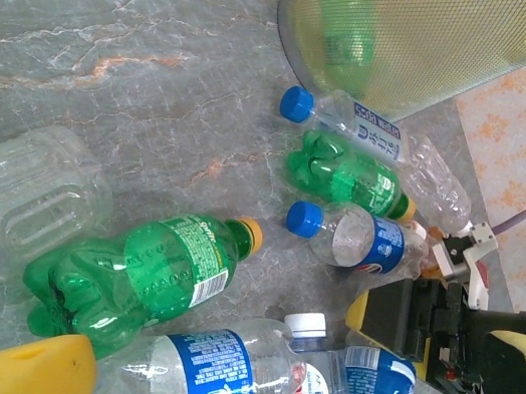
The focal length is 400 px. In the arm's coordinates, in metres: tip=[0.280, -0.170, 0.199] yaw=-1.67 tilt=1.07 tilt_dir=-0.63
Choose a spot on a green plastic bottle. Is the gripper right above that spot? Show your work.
Green plastic bottle: at (101, 289)
Going straight down, the gripper lands at: (64, 368)
Error right in the image ≈ -0.006 m, after correcting for the viewing angle (in raw pixels, the point is right of the landing spot)
Error up in the image ≈ 0.034 m
Image right, in the arm's axes = (cos(yaw), sin(yaw)) = (cos(-1.67), sin(-1.67)) = (-0.099, -0.995)
Image up, in the arm's axes = (-sin(yaw), cos(yaw)) = (0.995, -0.099)
Move = error right × image right + error up × image up = -0.006 × (-0.099, -0.995) + 0.034 × (0.995, -0.099) = (0.034, 0.003) m
Goal = tip + move = (0.280, -0.170) + (0.034, 0.003) = (0.314, -0.167) m
Length of the move = √(0.034² + 0.003²) = 0.034 m
Lined up (within 0.02 m)? 0.034 ≥ 0.02, so no
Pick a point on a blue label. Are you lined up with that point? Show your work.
Blue label: at (218, 371)
Going straight down, the gripper lands at: (64, 368)
Error right in the image ≈ 0.065 m
Error up in the image ≈ -0.002 m
Image right, in the arm's axes = (cos(yaw), sin(yaw)) = (cos(-1.67), sin(-1.67)) = (-0.099, -0.995)
Image up, in the arm's axes = (-sin(yaw), cos(yaw)) = (0.995, -0.099)
Move = error right × image right + error up × image up = 0.065 × (-0.099, -0.995) + (-0.002) × (0.995, -0.099) = (-0.008, -0.064) m
Goal = tip + move = (0.280, -0.170) + (-0.008, -0.064) = (0.272, -0.234) m
Length of the move = √((-0.008)² + (-0.064)²) = 0.064 m
Lined up (within 0.02 m)? 0.064 ≥ 0.02, so no
